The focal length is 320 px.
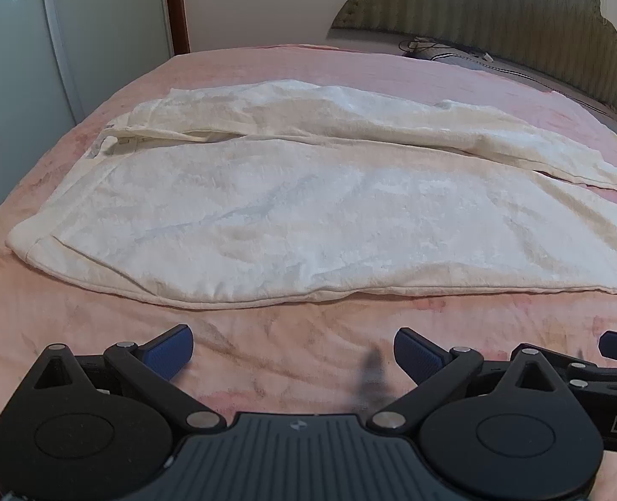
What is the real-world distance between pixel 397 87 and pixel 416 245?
0.398 metres

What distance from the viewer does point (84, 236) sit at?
8.18 inches

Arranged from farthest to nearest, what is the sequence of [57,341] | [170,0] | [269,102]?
[170,0], [269,102], [57,341]

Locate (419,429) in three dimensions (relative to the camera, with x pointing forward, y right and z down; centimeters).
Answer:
(5.9, 2.5, 4.0)

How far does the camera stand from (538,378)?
7.1cm

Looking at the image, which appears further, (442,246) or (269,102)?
(269,102)

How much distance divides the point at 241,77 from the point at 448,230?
44.9 cm

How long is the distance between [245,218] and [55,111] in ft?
2.726

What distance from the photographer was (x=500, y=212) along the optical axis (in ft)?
0.882

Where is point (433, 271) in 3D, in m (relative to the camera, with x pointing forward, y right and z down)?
(0.209, 0.088, 0.014)

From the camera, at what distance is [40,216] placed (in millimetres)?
211

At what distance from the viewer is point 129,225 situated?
8.83 inches

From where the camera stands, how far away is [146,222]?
9.03 inches

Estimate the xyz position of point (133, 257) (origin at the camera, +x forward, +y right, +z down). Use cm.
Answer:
(19.6, -12.2, 0.4)

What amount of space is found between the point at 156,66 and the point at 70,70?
60.7 cm

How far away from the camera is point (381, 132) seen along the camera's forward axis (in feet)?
1.070

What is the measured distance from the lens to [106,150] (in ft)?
1.001

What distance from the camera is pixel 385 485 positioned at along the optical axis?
0.140 feet

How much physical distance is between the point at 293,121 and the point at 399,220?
0.170m

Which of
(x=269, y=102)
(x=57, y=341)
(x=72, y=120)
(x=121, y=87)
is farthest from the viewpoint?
(x=121, y=87)

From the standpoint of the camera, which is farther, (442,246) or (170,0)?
(170,0)

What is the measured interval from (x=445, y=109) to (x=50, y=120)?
0.935 meters
